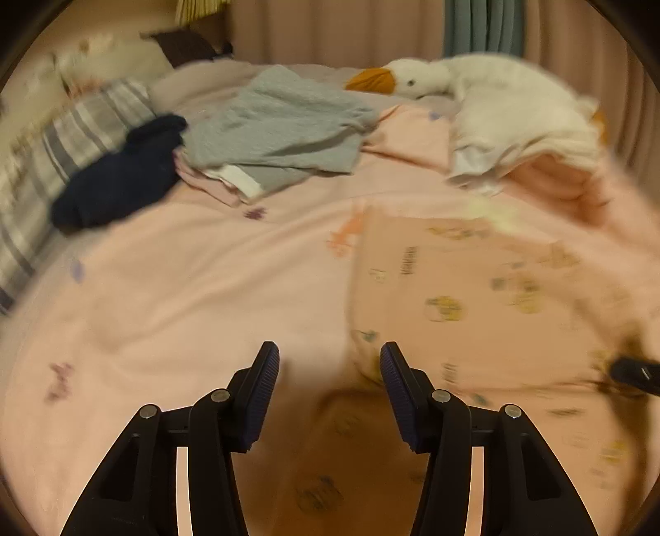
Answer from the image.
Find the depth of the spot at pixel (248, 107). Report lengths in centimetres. 31.8
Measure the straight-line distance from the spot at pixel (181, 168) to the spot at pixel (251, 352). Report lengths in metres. 0.317
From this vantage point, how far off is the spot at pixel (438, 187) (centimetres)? 27.1
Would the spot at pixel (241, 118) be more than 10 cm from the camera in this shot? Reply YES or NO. YES
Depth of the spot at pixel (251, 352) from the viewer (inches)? 6.0
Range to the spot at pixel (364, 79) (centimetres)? 46.0
